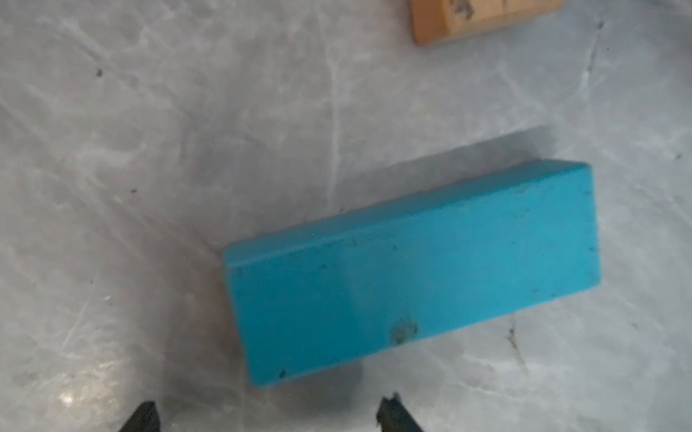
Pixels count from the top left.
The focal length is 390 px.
From the camera's viewpoint, the closer of point (81, 199) and point (531, 377) is point (81, 199).
The distance between the lens and point (650, 321) is 14.1 cm.
Relative to the camera, point (677, 160) sits at a depth of 13.1 cm.
The photo places point (577, 79) at a depth of 11.5 cm.
